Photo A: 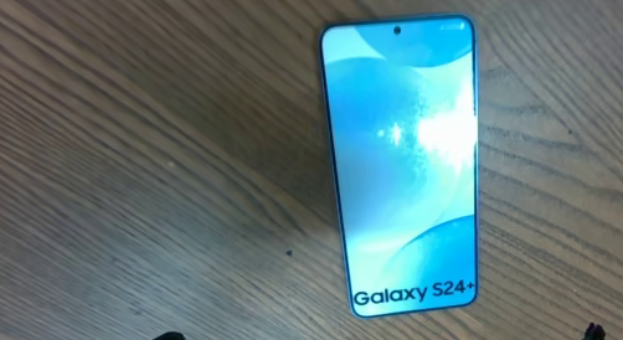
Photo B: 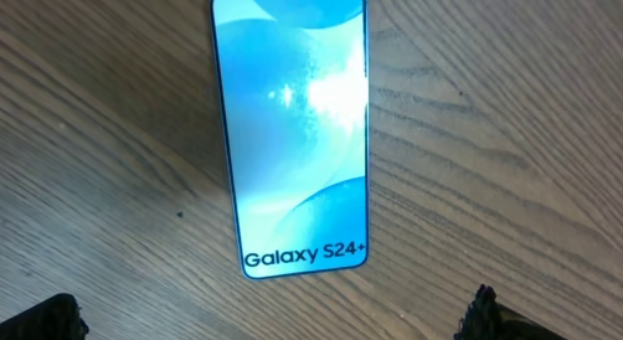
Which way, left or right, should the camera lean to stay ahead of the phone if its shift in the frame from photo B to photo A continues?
right
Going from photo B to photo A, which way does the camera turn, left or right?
left
